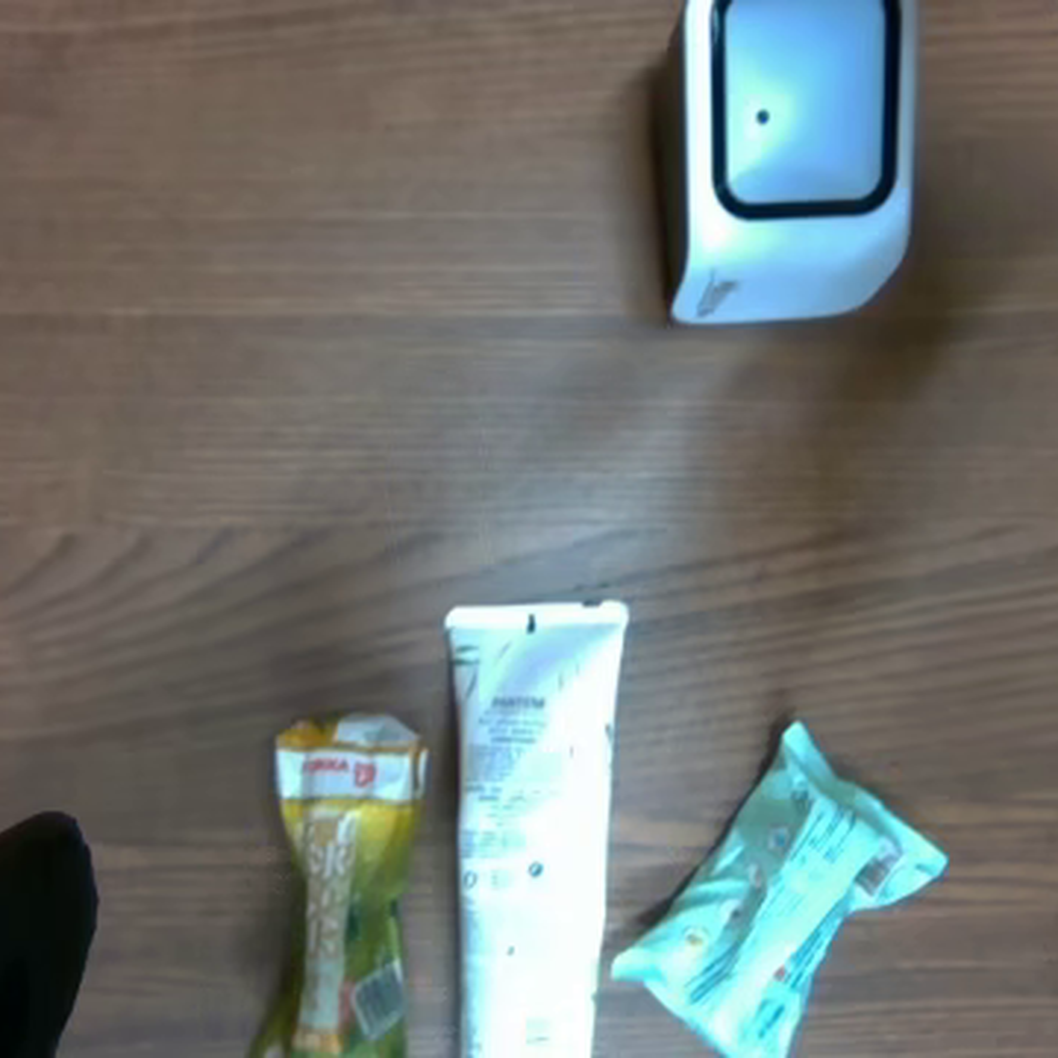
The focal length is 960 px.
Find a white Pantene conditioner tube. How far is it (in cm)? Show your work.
Pixel: (536, 656)
Endpoints: (459, 830), (606, 830)
Size in the image = 606 - 459 = 147 px
Physical size ≈ 5.7 cm
Depth = focal length * physical size / size in the image = 960 * 5.7 / 147 = 37.2 cm
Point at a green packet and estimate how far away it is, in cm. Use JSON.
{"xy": [818, 856], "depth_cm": 37.5}
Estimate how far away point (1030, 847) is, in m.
0.42
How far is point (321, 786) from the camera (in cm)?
34.1
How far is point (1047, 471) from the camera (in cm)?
43.7
